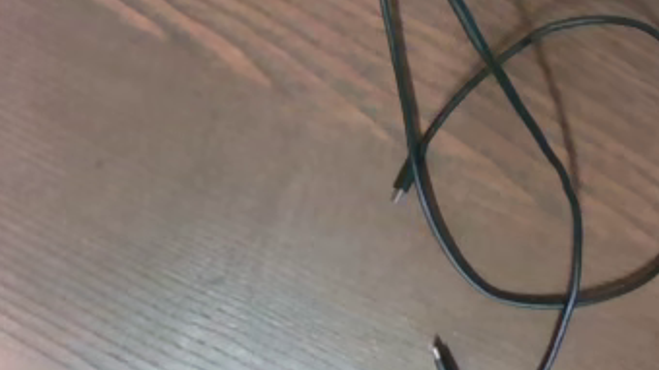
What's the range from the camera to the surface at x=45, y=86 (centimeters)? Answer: about 36.6cm
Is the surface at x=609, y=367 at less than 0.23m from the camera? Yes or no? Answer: no
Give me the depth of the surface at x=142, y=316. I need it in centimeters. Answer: about 35.4cm
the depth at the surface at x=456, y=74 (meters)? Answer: about 0.350m
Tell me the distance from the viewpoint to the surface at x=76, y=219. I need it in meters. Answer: about 0.360m
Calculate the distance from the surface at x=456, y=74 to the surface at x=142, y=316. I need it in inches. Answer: about 8.5in
